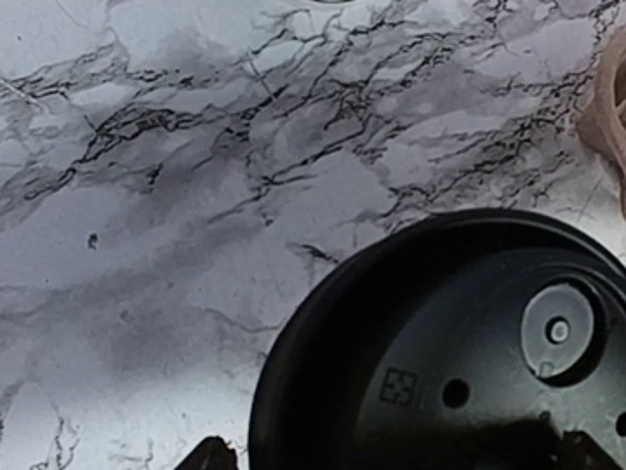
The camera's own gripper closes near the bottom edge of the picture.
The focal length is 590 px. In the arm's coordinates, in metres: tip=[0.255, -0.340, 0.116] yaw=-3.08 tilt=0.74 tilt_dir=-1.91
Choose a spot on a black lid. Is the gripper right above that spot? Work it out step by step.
Black lid: pixel (466, 392)
Spot straight below the gripper: (395, 465)
Error right in the picture ≈ 0.008 m
Error up in the picture ≈ 0.015 m
Picture right, in the arm's axes = (cos(yaw), sin(yaw)) = (cos(-3.08), sin(-3.08)) = (-0.998, -0.062)
Picture up, in the arm's axes = (-sin(yaw), cos(yaw)) = (0.062, -0.998)
Move = error right × picture right + error up × picture up = 0.008 × (-0.998, -0.062) + 0.015 × (0.062, -0.998) = (-0.007, -0.015) m
New position = tip + move = (0.255, -0.340) + (-0.007, -0.015) = (0.248, -0.355) m
Length of the move = √((-0.007)² + (-0.015)²) = 0.017 m
Lined up (within 0.02 m)? 0.017 < 0.02, so yes
